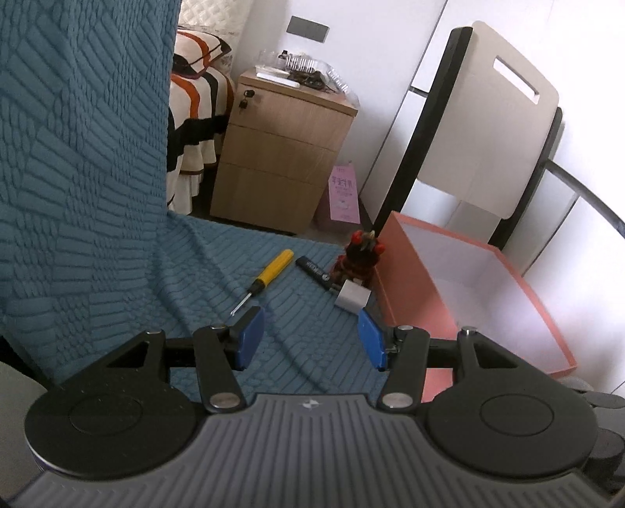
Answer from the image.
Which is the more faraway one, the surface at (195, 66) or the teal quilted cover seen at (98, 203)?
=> surface at (195, 66)
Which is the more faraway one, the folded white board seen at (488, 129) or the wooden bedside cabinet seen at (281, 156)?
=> wooden bedside cabinet
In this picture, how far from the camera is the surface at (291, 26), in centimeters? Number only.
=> 105.4
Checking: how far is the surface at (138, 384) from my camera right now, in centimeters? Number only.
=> 5.8
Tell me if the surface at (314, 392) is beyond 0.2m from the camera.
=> Yep.
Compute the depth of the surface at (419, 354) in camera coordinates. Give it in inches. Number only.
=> 3.2
